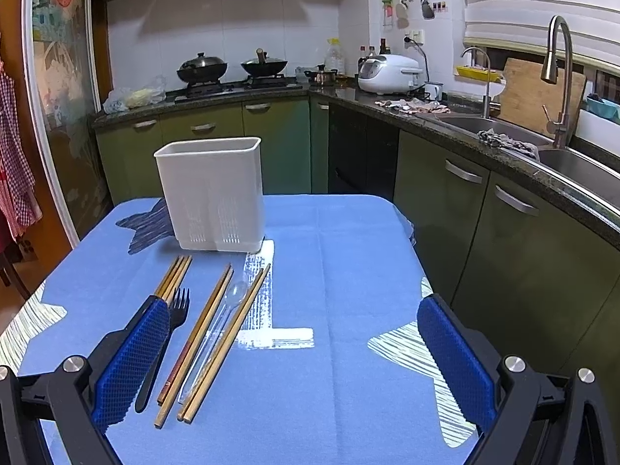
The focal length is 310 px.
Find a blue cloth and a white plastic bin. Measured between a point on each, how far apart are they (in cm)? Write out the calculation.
Blue cloth: pixel (301, 438), depth ≈ 20.9 cm
White plastic bin: pixel (210, 181), depth ≈ 39.2 cm
Gap in the image plane ≈ 26.1 cm
Depth gap = 39.2 - 20.9 = 18.3 cm
Total distance = sqrt(gap in the image plane^2 + depth gap^2) = sqrt(26.1^2 + 18.3^2) = 31.9 cm
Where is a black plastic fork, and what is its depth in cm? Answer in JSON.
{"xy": [180, 303], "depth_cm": 35.6}
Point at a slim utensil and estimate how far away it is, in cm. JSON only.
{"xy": [188, 413], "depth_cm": 22.4}
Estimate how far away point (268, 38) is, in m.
1.95
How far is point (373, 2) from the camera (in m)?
1.58
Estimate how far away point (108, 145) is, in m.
1.49
